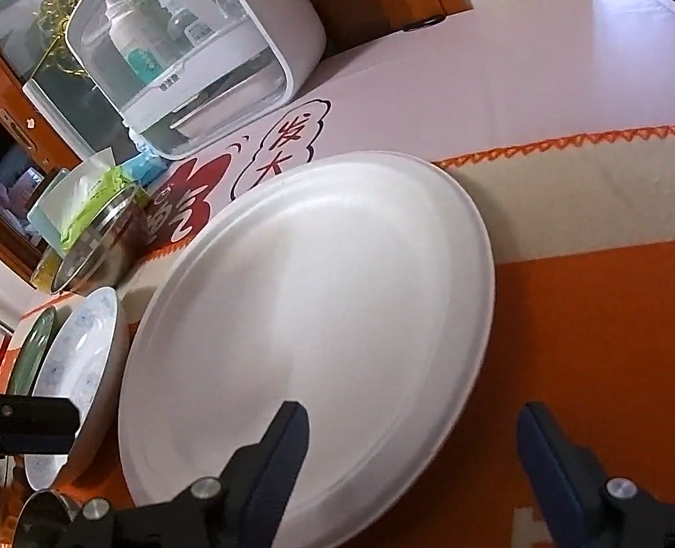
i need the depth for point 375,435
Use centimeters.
approximately 13.8cm

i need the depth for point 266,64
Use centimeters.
approximately 39.0cm

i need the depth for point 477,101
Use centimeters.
approximately 24.5cm

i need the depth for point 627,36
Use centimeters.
approximately 21.7cm

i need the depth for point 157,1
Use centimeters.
approximately 36.7cm

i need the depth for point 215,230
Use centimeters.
approximately 27.1cm

